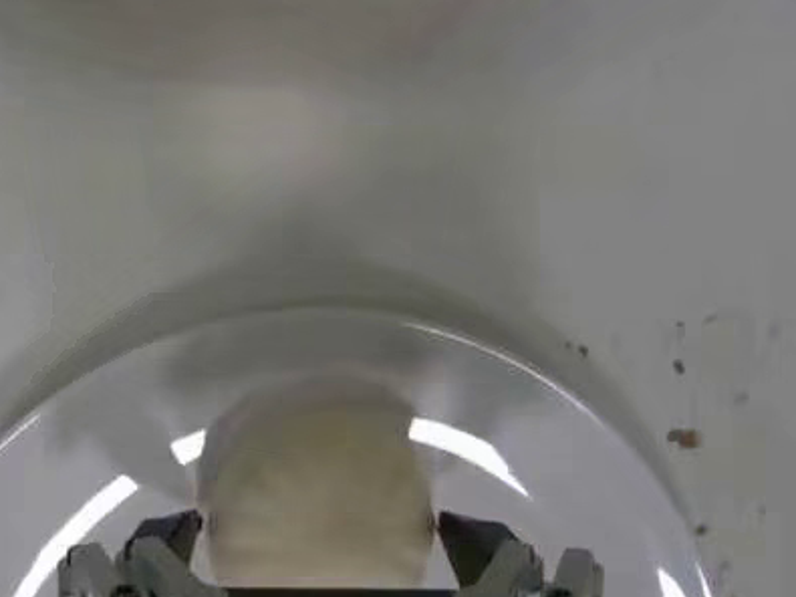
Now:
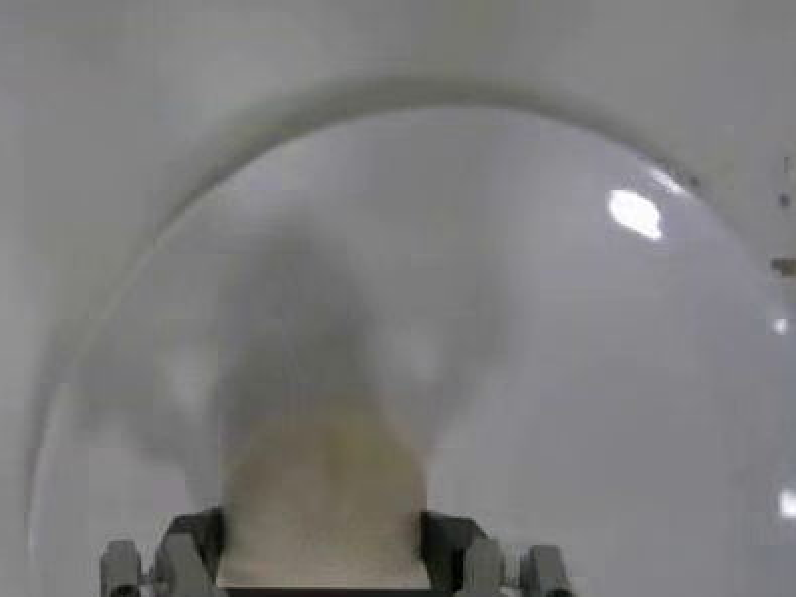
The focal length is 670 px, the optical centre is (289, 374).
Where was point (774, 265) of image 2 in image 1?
[671, 437]
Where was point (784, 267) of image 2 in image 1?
[681, 438]
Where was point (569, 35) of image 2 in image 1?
[440, 205]
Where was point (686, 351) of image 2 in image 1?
[572, 542]
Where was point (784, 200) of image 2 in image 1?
[679, 366]
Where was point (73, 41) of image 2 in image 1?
out of view
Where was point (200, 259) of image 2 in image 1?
[24, 480]
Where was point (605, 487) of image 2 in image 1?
out of view
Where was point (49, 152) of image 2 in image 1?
out of view
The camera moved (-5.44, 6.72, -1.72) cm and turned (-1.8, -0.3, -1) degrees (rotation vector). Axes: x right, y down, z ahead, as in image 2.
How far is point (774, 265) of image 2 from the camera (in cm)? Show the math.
Match in image 1: (671, 437)
Lens distortion: small
With the camera's turn undone = (671, 437) rotated by (1.8, 0.3, 1) degrees = (674, 423)
Parallax in y = 423 - 265 = 158 px
Pixels from centre = 423 - 374 = 49 px
Depth = (focal length × move down - pixels from centre × move ahead) / parallax = (670 × 6.72 - 49 × (-1.72)) / 158 = (4502.4 - (-84.28)) / 158 = 4586.68 / 158 = 29.0 cm
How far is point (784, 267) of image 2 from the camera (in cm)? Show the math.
Match in image 1: (681, 438)
Lens distortion: small
With the camera's turn undone = (681, 438) rotated by (1.8, 0.3, 1) degrees = (684, 424)
Parallax in y = 424 - 267 = 157 px
Pixels from centre = 424 - 374 = 50 px
Depth = (focal length × move down - pixels from centre × move ahead) / parallax = (670 × 6.72 - 50 × (-1.72)) / 157 = (4502.4 - (-86)) / 157 = 4588.4 / 157 = 29.2 cm
